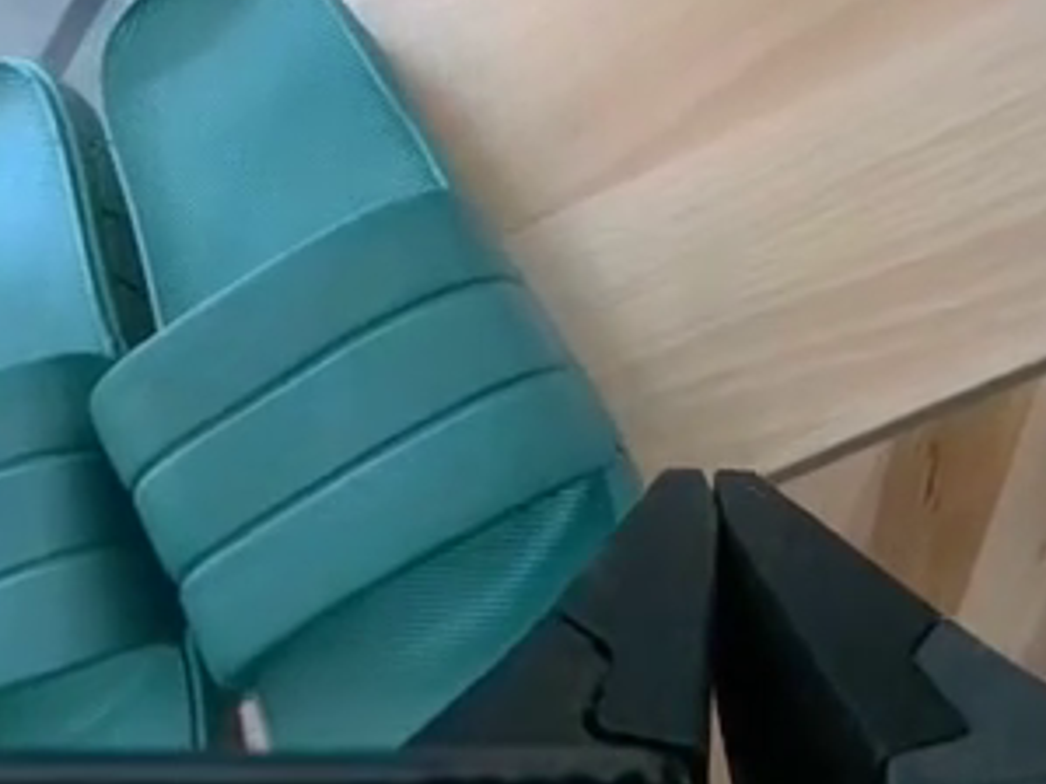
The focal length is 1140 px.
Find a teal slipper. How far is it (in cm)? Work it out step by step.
Pixel: (355, 428)
Opposite edges: (117, 465), (483, 231)
Apparent size = sqrt((483 - 117)**2 + (465 - 231)**2) = 434 px
Physical size ~ 9.7 cm
Distance = focal length * physical size / apparent size = 1140 * 9.7 / 434 = 25.5 cm
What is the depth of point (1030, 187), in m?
0.271
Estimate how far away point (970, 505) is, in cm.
39.7
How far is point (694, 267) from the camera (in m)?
0.293
